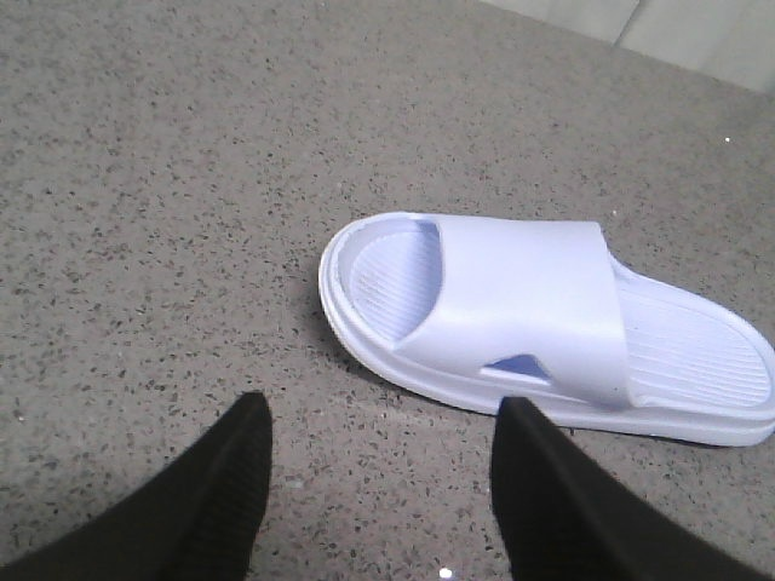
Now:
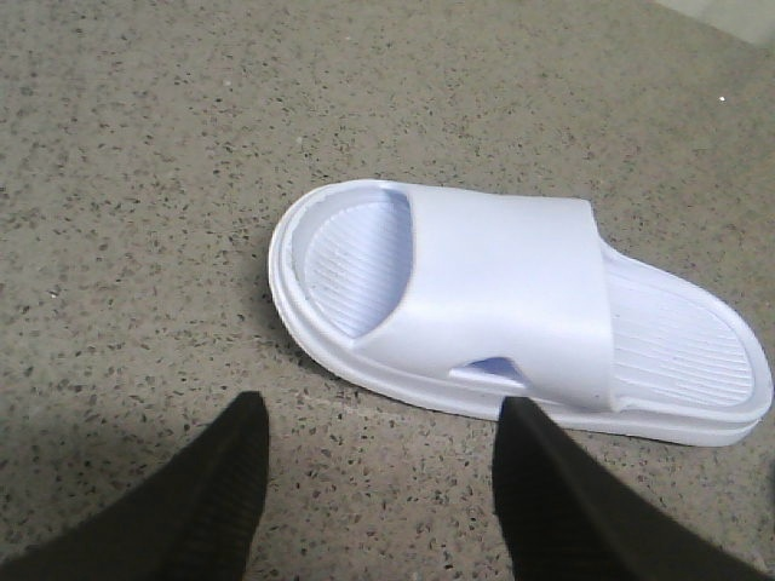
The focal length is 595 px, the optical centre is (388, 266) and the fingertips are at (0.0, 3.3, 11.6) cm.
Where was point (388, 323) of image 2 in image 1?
[423, 327]
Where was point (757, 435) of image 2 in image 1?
out of view
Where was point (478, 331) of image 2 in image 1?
[504, 332]
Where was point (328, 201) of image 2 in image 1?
[367, 229]
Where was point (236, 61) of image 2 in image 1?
[284, 123]
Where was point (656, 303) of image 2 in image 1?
[672, 315]
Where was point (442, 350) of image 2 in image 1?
[472, 349]
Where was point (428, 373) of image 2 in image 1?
[461, 372]
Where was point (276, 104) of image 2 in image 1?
[318, 157]
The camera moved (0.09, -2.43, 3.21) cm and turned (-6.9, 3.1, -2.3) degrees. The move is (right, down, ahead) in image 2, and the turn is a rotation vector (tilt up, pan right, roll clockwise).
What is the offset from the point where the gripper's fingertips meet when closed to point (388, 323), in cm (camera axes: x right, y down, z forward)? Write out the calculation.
In image 1: (423, 327)
Lens distortion: small
With the camera's turn undone = (423, 327) rotated by (6.9, -3.1, 2.3) degrees = (390, 256)
Shift in y = 256 - 323 = -67 px
Pixels from centre = 256 - 266 = -10 px
Depth = (focal length × move down - pixels from centre × move ahead) / shift = (595 × (-2.43) - (-10) × 3.21) / (-67) = (-1445.85 - (-32.1)) / (-67) = -1413.75 / (-67) = 21.1 cm
Right of the camera = (x - centre x) × depth / focal length = (388 - 388) × 21.1 / 595 = 0.0 cm
Down from the camera = (y - centre y) × depth / focal length = (323 - 266) × 21.1 / 595 = 2.0 cm
From the fingertips = (right, down, depth) - fingertips = (0.0, 2.0, 21.1) - (0.0, 3.3, 11.6) = (0.0, -1.3, 9.5) cm
Between the fingers? no
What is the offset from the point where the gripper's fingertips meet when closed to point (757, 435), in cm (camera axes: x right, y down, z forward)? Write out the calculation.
In image 1: out of view, so can't triangulate
Estimated depth ≈ 29.8 cm
Right of the camera ≈ 18.3 cm
Down from the camera ≈ 8.3 cm
From the fingertips = (right, down, depth) - fingertips = (18.3, 8.3, 29.8) - (0.0, 3.3, 11.6) = (18.3, 5.0, 18.2) cm
Between the fingers? no
